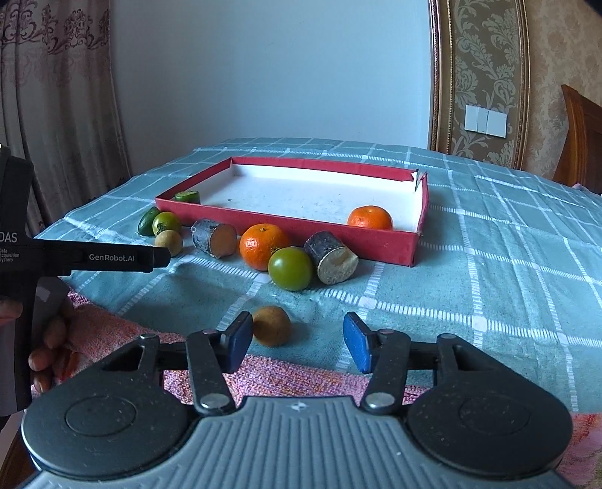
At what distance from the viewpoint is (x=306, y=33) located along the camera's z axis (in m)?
0.731

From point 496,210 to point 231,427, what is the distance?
43.8cm

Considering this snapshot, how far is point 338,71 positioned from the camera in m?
0.788

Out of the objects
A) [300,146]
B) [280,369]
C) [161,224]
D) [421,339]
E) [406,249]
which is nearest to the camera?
[280,369]

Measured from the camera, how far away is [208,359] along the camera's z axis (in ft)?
0.246

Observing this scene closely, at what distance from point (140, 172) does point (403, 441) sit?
1319 millimetres

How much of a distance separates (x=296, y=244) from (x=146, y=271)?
13.8 cm

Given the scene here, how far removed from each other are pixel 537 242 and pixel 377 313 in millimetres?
267

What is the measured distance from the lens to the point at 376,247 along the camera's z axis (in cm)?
24.2

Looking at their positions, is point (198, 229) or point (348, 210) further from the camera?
point (348, 210)

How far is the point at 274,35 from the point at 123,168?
2.726 feet

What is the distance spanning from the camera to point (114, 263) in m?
0.162

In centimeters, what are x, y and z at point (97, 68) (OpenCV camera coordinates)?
(-82.8, -75.3, 74.6)

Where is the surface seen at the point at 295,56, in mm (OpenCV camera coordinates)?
(-8, -654, 785)

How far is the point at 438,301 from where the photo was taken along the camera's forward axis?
0.655ft

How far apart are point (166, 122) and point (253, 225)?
99.5cm

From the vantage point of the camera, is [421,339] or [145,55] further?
[145,55]

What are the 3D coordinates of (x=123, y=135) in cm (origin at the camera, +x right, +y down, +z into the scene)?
(-76.0, -50.3, 97.6)

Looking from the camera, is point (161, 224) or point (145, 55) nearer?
point (161, 224)

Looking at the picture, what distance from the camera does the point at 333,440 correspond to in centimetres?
4.5

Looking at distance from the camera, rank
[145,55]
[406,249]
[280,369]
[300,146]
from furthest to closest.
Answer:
[145,55] > [300,146] > [406,249] > [280,369]

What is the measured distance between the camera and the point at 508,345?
15.5 cm

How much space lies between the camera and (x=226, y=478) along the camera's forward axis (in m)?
0.034
